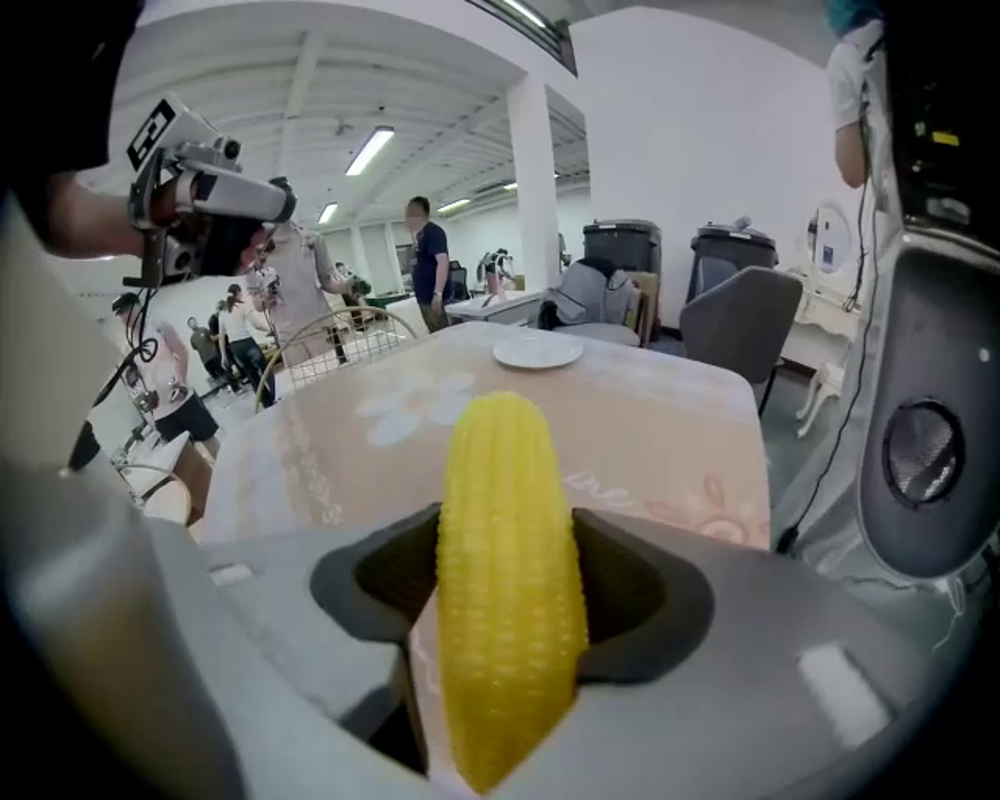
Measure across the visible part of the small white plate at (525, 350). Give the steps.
Real span: about 14.9 cm
Edges: (494, 352), (582, 352)
Apparent span = 582 - 494 = 88 px
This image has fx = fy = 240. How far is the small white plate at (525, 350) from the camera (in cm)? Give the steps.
Depth = focal length * real span / apparent span = 240 * 14.9 / 88 = 40.6 cm
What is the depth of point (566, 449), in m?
0.213
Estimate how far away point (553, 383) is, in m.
0.314
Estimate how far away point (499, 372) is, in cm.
35.8
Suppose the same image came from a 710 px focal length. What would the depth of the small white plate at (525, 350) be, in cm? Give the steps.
Depth = focal length * real span / apparent span = 710 * 14.9 / 88 = 120.2 cm
